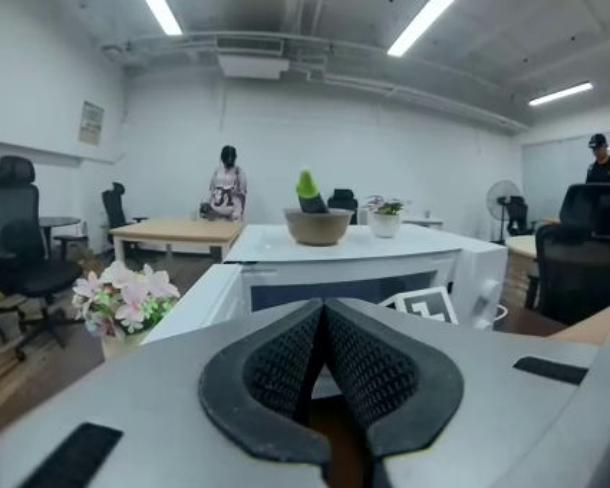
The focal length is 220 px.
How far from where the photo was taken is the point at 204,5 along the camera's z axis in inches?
63.04

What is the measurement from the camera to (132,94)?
2.594 meters

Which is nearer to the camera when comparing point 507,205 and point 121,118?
point 121,118

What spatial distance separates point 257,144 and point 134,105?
234.6 centimetres

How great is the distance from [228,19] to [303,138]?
2.159 metres

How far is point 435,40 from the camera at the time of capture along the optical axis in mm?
2175

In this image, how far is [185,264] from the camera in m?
3.030

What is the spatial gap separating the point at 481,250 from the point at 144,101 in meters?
4.494

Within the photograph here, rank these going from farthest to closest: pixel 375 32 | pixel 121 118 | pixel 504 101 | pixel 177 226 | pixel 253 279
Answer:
pixel 504 101
pixel 121 118
pixel 375 32
pixel 177 226
pixel 253 279

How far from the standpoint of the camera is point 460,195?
3679mm

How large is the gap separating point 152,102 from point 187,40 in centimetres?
121.6

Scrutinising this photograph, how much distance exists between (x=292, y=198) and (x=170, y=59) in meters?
3.292

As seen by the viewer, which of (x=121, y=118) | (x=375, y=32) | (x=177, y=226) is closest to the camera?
(x=177, y=226)

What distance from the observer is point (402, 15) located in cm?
177.6

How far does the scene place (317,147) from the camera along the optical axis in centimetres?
321.6

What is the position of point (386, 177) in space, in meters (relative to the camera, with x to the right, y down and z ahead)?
(1.414, -1.113, 3.441)

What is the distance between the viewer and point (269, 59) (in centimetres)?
222.3

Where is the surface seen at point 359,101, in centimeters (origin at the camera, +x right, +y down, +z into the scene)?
(93.2, -240.0, 308.4)

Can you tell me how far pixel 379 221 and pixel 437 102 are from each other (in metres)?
4.121

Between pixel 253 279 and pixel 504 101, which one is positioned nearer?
pixel 253 279

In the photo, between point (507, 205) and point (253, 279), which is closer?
point (253, 279)

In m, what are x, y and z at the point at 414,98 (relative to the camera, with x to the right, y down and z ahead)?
(1.899, -2.437, 2.907)

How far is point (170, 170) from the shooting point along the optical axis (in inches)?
119.83
